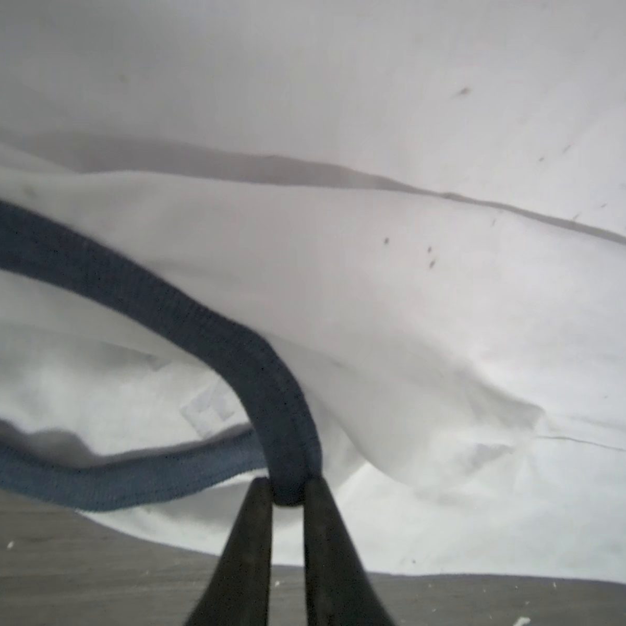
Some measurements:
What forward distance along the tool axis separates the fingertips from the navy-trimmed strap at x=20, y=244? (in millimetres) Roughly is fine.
34
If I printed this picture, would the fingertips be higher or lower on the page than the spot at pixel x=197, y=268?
lower
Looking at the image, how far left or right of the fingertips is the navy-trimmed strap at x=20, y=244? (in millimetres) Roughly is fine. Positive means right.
-72
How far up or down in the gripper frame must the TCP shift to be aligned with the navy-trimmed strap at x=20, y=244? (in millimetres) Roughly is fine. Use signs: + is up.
58
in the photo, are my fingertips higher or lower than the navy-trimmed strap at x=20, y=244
lower
